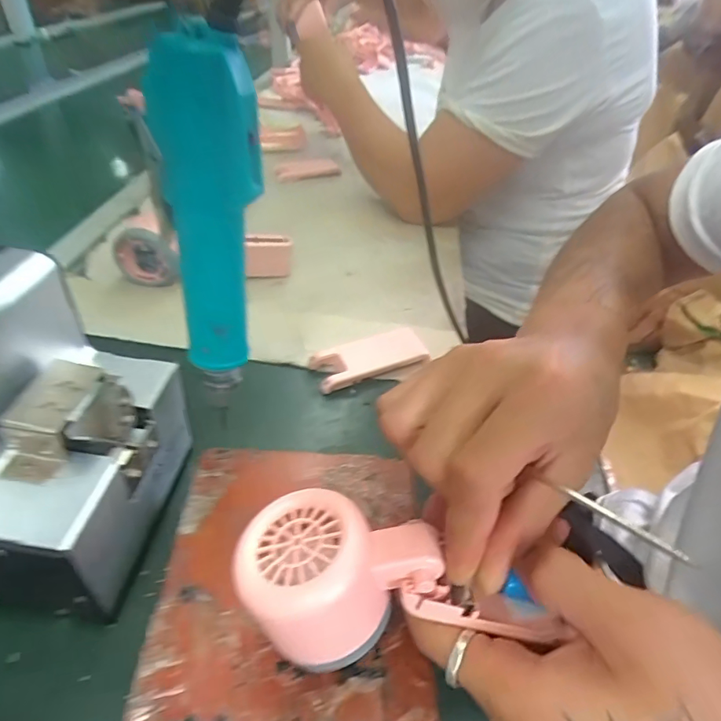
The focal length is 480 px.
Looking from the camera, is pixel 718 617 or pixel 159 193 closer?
pixel 159 193

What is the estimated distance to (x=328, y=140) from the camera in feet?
2.89

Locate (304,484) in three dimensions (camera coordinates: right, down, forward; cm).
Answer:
(-3.4, 7.5, 28.7)

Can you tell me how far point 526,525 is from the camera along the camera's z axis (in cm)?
19.9

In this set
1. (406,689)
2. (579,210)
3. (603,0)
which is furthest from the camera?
(579,210)

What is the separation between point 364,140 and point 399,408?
0.59 m

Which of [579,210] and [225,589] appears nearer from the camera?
[225,589]

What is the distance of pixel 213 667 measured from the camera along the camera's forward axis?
0.21 metres

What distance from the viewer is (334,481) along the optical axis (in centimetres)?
28.8

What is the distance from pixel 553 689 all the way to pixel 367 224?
21.77 inches

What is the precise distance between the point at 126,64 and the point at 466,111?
1075mm

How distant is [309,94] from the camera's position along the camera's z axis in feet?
2.82

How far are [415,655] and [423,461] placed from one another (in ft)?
0.34

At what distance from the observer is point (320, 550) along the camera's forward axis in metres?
0.19

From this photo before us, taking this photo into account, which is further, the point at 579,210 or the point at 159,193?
the point at 579,210

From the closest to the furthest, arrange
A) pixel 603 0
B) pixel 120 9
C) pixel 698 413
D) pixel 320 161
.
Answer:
pixel 603 0
pixel 320 161
pixel 698 413
pixel 120 9

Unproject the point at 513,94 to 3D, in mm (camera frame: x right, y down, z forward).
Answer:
(166, -288, 519)

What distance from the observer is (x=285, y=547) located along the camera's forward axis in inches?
7.71

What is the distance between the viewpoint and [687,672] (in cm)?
16.7

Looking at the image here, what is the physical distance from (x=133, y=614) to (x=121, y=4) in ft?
8.11

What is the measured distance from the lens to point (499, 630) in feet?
0.66

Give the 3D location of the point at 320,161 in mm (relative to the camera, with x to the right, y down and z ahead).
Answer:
(-64, -316, 760)
